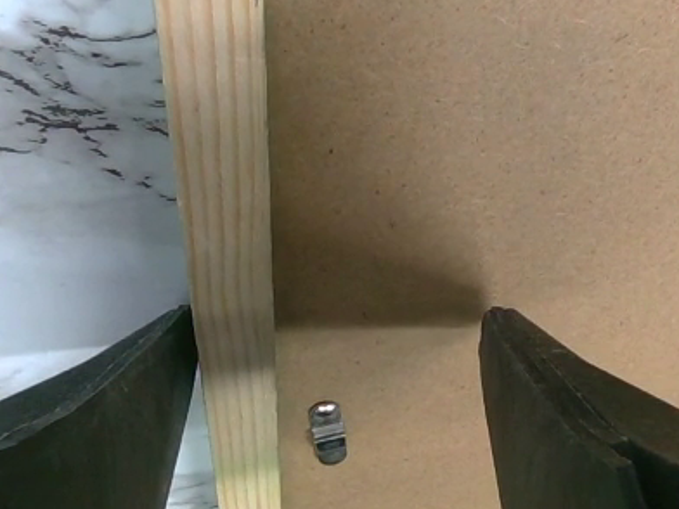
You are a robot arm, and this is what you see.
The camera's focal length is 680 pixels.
Query: how far in front of the tool tip is the brown backing board at (x=593, y=77), along the approach
Result: The axial distance from the jaws to the brown backing board at (x=593, y=77) is 2.8cm.
Query: What direction, left or right, puts the gripper in line with the brown backing board at (x=593, y=77)?
Result: The brown backing board at (x=593, y=77) is positioned to the gripper's right.
